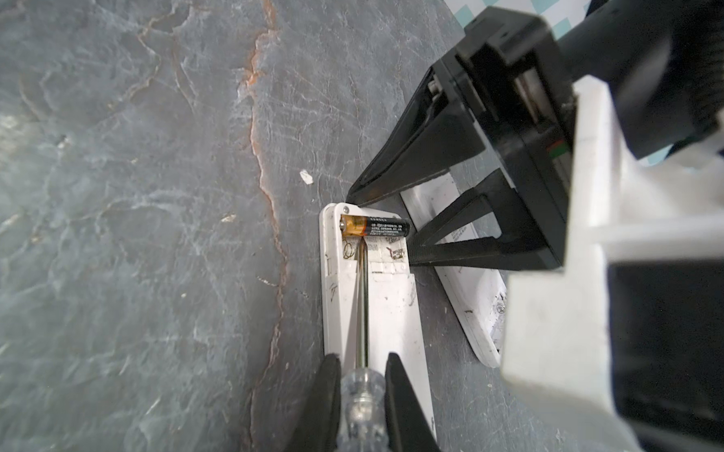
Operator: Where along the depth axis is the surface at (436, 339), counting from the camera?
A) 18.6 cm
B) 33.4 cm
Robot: A
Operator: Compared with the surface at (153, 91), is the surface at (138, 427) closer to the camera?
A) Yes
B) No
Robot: A
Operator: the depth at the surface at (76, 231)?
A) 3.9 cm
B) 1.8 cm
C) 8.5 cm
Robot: C
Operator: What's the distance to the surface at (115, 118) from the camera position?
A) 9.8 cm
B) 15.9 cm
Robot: A
